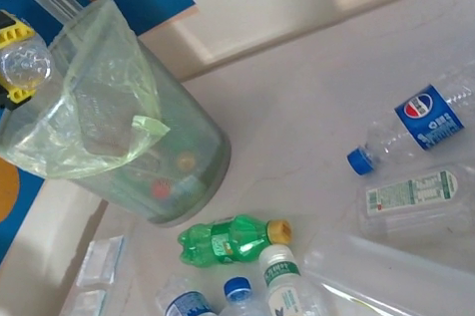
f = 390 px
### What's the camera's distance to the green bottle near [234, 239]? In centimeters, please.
Roughly 47.9 centimeters

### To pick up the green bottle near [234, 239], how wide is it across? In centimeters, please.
Roughly 5.6 centimeters

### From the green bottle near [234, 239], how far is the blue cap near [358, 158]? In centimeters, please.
Roughly 17.3 centimeters

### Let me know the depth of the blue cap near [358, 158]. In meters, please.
Roughly 0.445 meters

